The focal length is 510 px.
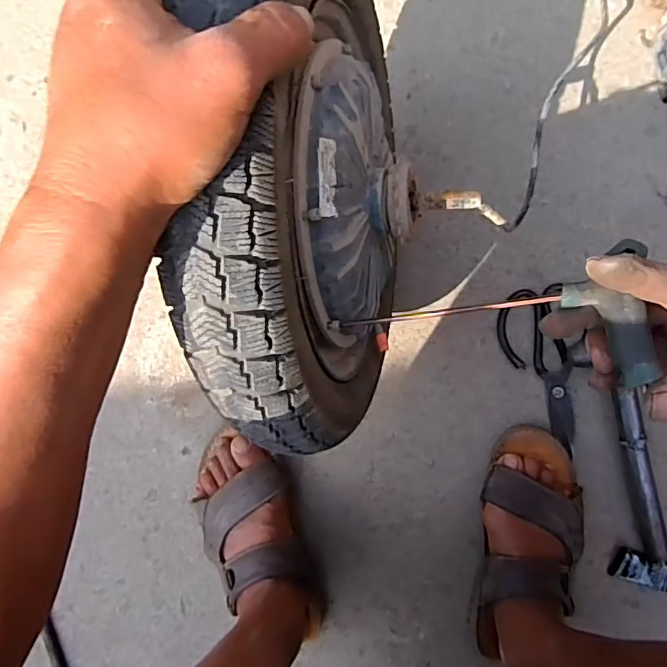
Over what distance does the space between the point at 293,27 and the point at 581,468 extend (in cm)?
53.5

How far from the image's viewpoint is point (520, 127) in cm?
52.6

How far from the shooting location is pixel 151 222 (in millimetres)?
191

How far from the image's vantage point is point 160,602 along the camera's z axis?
60.0 cm

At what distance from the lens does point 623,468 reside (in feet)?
1.757

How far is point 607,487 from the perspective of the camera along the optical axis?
21.47 inches

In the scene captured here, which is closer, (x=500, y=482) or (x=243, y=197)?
(x=243, y=197)

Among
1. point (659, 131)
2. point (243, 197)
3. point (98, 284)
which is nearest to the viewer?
point (98, 284)

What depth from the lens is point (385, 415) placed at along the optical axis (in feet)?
1.860

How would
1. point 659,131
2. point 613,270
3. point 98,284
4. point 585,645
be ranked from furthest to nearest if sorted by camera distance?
point 659,131 > point 585,645 > point 613,270 > point 98,284

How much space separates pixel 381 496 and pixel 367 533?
0.045 m

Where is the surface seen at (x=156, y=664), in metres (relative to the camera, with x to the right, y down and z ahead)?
(-0.200, 0.376, 0.604)

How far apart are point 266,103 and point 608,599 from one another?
1.977 ft

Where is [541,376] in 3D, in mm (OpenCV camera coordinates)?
(230, 47, 543)

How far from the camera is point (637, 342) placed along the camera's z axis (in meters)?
0.259

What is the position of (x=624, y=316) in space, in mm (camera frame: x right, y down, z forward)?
(156, -9, 261)

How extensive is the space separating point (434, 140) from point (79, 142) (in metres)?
0.445

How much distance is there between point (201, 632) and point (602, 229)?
635 mm

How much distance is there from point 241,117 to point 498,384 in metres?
0.447

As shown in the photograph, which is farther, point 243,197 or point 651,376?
point 651,376

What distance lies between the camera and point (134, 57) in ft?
0.570

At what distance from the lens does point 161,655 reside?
604mm

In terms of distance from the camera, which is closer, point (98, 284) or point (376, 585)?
point (98, 284)
